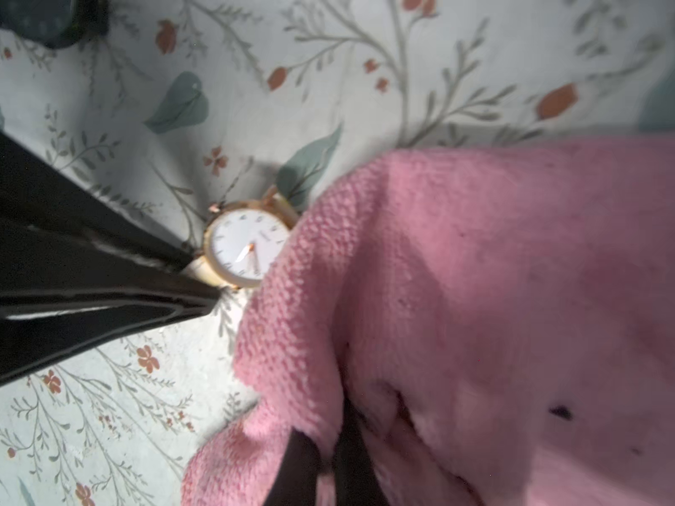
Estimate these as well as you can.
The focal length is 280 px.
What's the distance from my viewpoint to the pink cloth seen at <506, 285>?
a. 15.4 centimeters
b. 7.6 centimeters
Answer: b
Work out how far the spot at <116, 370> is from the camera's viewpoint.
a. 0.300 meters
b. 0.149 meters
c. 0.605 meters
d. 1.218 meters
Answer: b
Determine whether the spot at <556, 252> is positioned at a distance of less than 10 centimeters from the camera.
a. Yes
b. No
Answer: a
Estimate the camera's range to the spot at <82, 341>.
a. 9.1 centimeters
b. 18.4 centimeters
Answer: a
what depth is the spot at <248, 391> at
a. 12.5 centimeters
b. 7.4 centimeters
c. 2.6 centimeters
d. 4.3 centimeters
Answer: a
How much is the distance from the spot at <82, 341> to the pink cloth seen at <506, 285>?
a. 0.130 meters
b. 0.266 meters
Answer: a
